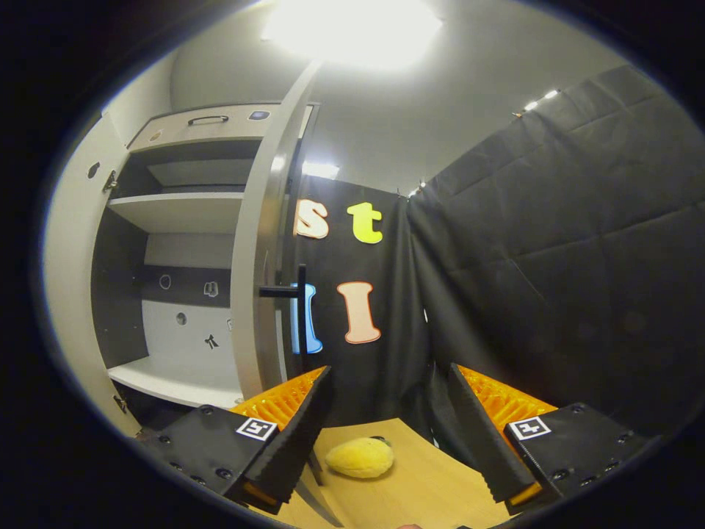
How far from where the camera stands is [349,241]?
1.034m

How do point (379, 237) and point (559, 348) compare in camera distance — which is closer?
point (559, 348)

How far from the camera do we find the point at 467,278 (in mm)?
806

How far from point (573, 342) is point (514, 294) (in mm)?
267

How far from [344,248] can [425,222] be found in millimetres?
410

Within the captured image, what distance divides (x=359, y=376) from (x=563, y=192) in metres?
1.054

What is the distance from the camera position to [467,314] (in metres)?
0.812

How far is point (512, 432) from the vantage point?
0.164ft

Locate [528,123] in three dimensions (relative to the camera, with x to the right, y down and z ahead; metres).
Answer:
(0.547, -0.551, 0.477)

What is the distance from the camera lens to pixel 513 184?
0.586 m

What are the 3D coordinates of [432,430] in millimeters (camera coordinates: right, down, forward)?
(330, 884, 797)

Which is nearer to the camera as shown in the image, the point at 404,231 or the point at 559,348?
the point at 559,348

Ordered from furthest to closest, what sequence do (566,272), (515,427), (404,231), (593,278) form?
(404,231) → (566,272) → (593,278) → (515,427)

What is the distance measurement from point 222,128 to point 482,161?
860mm

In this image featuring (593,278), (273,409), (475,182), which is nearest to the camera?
(273,409)

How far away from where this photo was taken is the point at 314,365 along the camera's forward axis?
0.842 meters

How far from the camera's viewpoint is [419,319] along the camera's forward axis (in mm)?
1001

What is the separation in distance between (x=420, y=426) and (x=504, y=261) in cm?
92.5

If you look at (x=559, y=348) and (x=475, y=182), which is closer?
(x=559, y=348)

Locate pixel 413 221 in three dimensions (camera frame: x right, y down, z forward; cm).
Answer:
(31.0, -25.3, 116.2)

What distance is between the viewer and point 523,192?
55.3 centimetres

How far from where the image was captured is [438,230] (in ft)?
3.211

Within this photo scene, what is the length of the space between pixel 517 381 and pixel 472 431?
75.9 cm
